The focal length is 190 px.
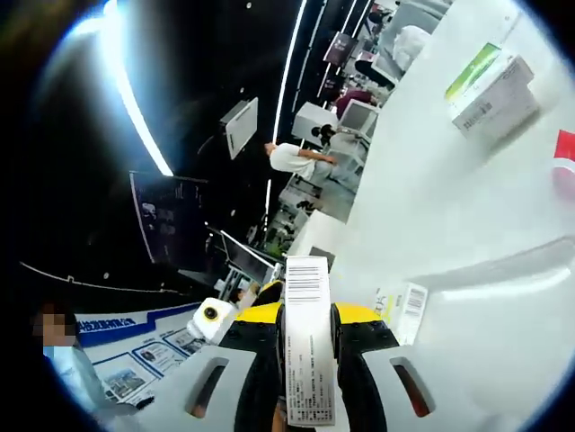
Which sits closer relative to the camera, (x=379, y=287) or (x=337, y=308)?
(x=337, y=308)

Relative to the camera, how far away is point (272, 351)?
0.061 metres

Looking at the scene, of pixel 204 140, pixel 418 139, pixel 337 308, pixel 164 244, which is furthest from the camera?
pixel 204 140

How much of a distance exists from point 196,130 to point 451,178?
3113 mm

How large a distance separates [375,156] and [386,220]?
39.2cm

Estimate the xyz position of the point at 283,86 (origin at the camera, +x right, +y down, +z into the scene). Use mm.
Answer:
(-555, -3160, 3737)

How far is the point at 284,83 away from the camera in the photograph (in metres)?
3.666

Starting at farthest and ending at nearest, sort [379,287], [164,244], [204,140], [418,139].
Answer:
1. [204,140]
2. [164,244]
3. [418,139]
4. [379,287]

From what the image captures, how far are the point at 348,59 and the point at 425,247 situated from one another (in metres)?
3.394

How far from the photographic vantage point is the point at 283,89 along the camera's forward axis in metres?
3.817

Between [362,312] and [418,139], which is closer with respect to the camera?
[362,312]

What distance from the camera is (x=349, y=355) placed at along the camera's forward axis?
59 mm

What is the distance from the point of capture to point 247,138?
3663 millimetres

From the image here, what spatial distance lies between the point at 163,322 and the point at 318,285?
11.031ft

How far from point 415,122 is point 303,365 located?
21.49 inches

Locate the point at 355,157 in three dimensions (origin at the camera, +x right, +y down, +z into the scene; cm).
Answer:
(72.6, -92.0, 266.8)

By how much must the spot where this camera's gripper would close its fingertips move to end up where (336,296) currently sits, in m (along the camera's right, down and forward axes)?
(0.062, 0.136, 0.311)

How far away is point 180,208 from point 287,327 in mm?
799

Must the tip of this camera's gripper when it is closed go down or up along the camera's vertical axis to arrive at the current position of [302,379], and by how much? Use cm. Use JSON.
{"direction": "down", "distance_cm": 2.8}

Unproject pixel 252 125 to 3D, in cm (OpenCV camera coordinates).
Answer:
(-113.9, -197.8, 357.6)

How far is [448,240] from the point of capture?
0.596 feet

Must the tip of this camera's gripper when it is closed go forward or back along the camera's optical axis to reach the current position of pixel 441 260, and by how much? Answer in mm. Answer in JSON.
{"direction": "forward", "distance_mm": 53}

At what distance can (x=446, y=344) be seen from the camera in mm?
113

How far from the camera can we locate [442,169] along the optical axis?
24.0cm

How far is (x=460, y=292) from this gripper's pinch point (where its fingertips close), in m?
0.142

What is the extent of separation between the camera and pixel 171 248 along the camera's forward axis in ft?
2.689

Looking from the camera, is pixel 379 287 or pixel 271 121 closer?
pixel 379 287
